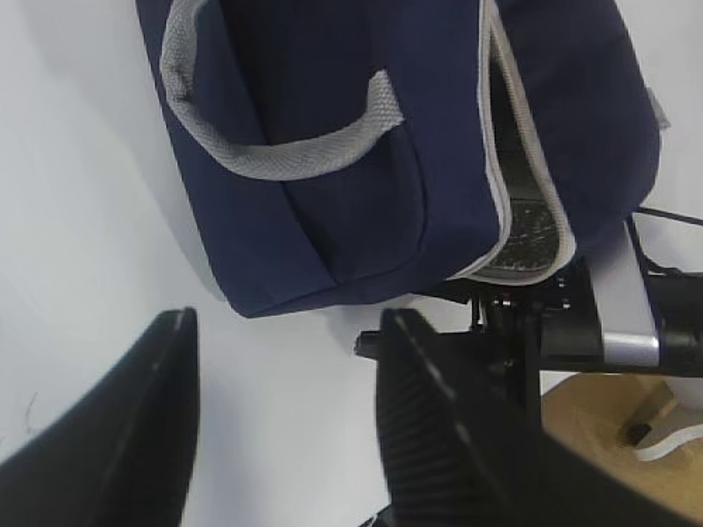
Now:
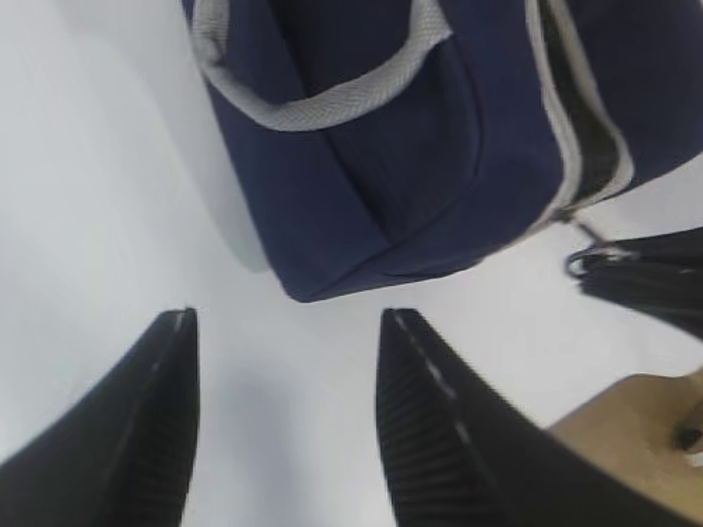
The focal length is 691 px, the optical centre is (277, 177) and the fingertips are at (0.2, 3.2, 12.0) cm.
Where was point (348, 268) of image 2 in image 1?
[293, 296]
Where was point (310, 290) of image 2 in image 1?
[255, 308]
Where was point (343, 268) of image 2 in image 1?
[288, 295]
